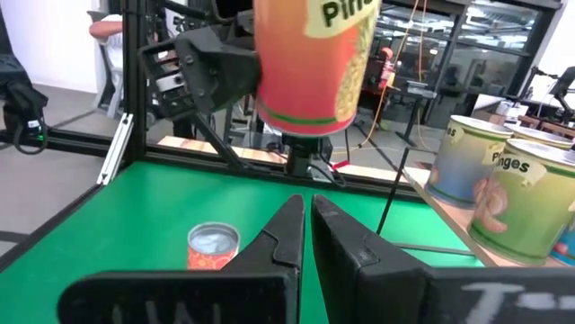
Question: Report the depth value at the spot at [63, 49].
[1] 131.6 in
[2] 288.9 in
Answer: [1]

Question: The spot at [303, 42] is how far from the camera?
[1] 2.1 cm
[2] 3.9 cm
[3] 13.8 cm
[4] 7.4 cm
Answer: [3]

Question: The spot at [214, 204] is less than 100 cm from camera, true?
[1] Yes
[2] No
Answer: [1]

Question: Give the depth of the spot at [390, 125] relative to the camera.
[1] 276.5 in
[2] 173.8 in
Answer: [2]

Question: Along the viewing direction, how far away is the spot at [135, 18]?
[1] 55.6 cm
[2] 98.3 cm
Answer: [1]

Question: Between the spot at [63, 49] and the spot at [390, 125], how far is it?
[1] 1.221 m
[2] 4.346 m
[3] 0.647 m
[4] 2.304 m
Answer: [2]

